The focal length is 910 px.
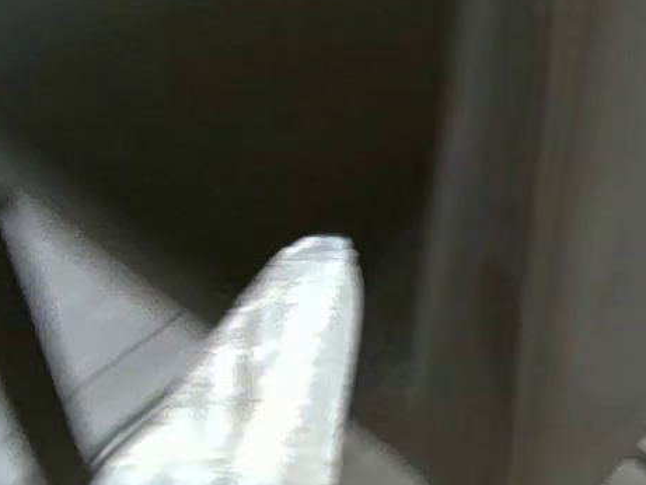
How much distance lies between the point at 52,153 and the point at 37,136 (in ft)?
0.043

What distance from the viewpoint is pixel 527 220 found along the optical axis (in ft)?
0.625

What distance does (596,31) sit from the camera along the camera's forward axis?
0.162 m

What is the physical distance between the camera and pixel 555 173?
0.180 m

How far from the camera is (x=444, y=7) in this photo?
18.11 inches

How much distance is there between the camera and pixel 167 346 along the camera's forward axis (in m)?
1.074

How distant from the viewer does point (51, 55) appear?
16.95 inches

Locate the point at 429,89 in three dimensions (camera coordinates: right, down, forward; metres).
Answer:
(0.048, -0.067, 0.406)

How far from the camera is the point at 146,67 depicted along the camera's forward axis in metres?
0.420

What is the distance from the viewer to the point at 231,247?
336 mm

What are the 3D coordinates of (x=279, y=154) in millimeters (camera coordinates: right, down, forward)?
(-15, -34, 373)

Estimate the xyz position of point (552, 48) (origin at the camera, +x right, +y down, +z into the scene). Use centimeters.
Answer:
(4.2, -3.5, 16.4)

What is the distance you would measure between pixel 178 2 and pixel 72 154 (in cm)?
11.5

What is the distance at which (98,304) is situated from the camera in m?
1.128
